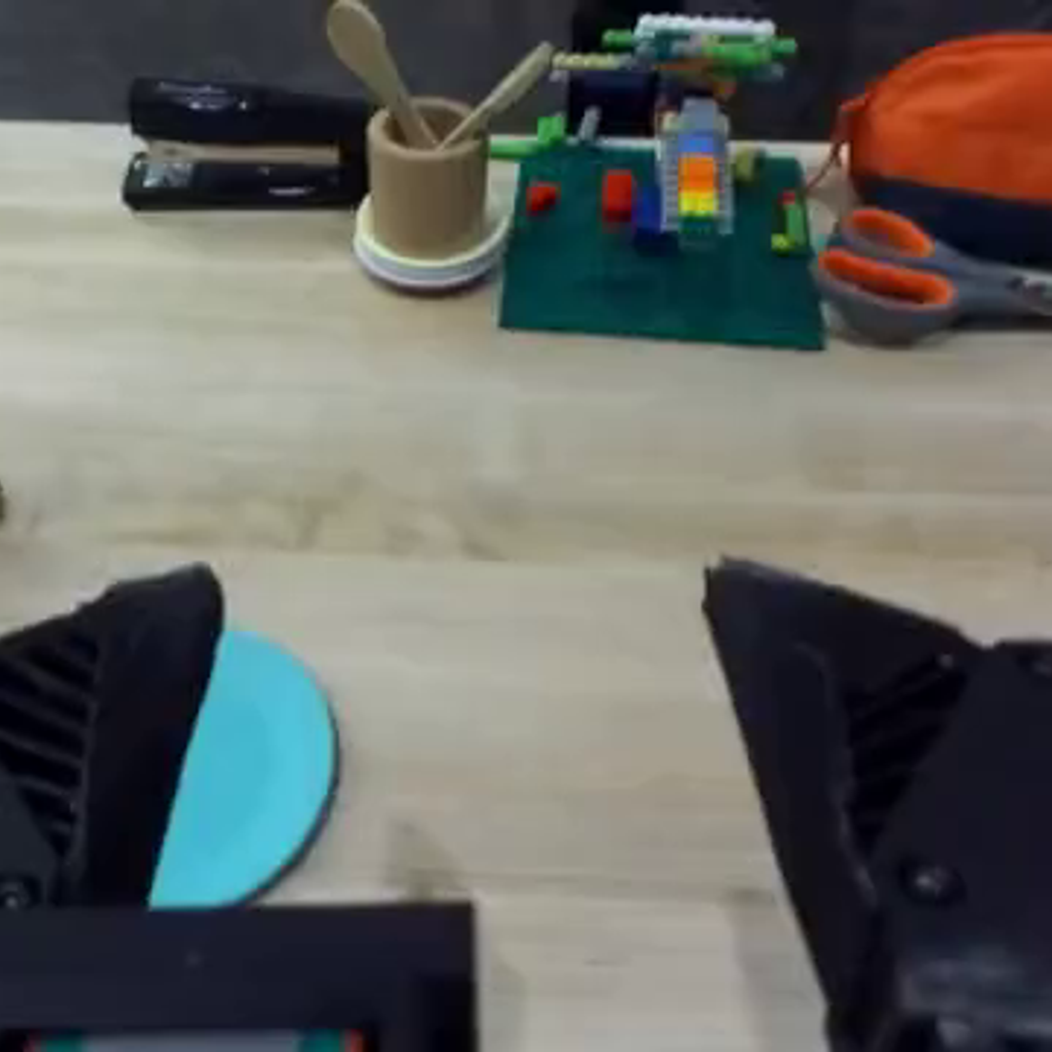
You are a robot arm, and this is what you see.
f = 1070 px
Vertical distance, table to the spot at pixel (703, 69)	3.6 inches
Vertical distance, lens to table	14.3 inches
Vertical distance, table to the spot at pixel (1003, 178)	1.8 inches
